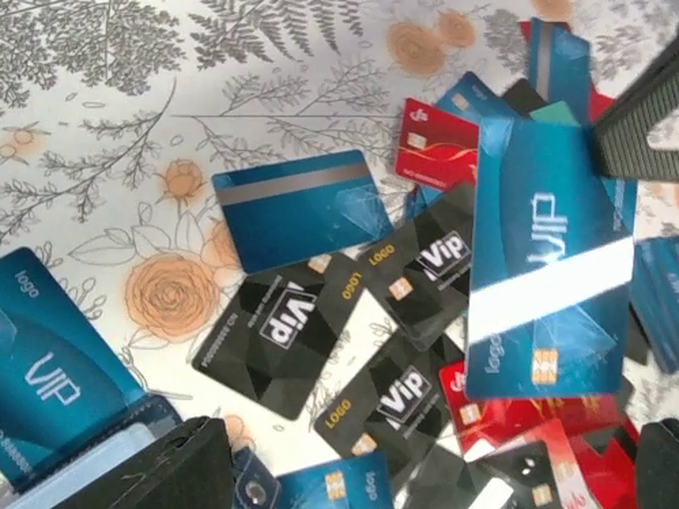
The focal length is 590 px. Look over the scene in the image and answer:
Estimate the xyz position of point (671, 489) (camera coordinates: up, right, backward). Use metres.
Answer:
(-0.033, 0.046, -0.076)

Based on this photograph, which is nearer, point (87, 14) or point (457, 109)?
point (87, 14)

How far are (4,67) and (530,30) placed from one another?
32.6cm

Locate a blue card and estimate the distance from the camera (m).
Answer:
[18, 355], 0.252 m

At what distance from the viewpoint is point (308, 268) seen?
30.2cm

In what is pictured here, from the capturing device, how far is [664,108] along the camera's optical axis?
162 millimetres

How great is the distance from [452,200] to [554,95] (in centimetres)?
13.4

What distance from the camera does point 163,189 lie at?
29.1 cm

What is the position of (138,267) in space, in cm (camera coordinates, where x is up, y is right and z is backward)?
(-0.5, -8.8, -27.7)

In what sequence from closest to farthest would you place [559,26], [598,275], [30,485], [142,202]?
[598,275], [30,485], [142,202], [559,26]

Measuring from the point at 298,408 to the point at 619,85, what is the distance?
0.350m

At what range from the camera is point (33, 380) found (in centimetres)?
25.1

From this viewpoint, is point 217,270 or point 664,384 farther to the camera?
point 664,384

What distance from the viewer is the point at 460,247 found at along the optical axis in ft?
1.076

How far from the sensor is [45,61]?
0.290 metres

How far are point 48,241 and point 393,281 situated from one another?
0.159m

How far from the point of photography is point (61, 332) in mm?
260

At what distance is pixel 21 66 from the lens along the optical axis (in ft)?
0.938
